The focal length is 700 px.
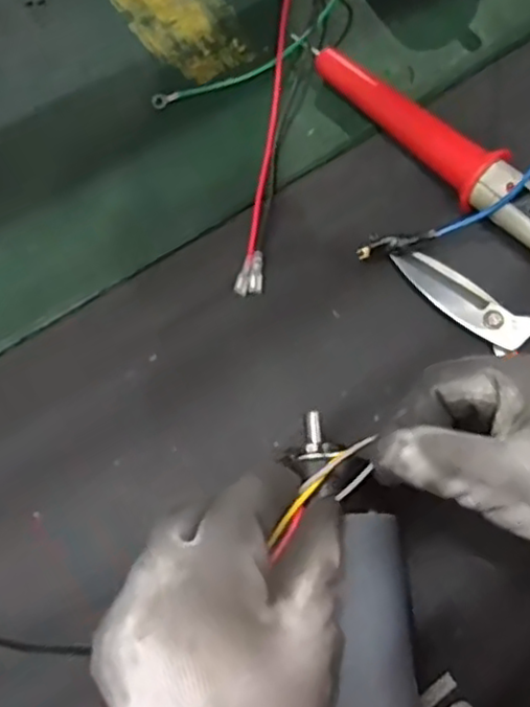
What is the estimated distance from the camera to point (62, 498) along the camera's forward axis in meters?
0.39

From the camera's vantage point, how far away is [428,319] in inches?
15.60

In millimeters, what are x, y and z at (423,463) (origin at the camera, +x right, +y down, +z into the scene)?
(61, 42, 266)

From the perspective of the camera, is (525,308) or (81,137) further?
(81,137)

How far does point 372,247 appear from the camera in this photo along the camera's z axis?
15.92 inches

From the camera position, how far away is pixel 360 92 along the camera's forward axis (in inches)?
17.46

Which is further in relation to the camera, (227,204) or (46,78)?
(46,78)

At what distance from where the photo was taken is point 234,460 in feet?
1.29

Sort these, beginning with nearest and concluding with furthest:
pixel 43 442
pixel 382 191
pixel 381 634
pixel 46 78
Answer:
pixel 381 634, pixel 43 442, pixel 382 191, pixel 46 78

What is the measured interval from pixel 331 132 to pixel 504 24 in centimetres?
15.7

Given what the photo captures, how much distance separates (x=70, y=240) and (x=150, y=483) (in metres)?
0.16

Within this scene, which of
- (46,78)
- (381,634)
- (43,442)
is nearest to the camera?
(381,634)

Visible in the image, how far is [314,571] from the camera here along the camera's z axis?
26.6 centimetres

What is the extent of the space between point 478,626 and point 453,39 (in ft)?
1.26

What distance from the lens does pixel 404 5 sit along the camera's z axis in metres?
0.49

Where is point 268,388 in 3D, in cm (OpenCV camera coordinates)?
(0.3, 1.9, 40.2)

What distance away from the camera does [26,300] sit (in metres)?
0.44

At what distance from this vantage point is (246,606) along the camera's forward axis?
0.785 feet

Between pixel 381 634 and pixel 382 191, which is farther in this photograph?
pixel 382 191

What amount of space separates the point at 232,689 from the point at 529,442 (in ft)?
0.44

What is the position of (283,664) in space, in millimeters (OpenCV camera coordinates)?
(7, 103, 241)

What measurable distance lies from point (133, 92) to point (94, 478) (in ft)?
0.84

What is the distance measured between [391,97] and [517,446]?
26.1 centimetres
